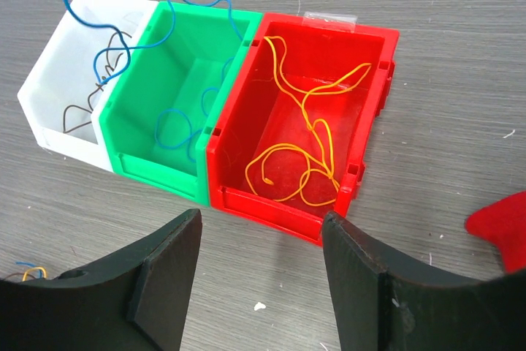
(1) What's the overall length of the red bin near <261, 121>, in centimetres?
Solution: 17.8 centimeters
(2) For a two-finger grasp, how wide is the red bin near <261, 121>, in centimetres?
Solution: 11.8 centimeters
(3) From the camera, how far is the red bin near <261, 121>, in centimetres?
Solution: 32.3 centimeters
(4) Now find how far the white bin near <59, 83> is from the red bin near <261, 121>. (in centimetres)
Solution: 24.5 centimeters
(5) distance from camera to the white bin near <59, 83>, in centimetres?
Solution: 36.4 centimeters
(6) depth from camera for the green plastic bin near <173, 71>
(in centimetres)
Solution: 36.1 centimeters
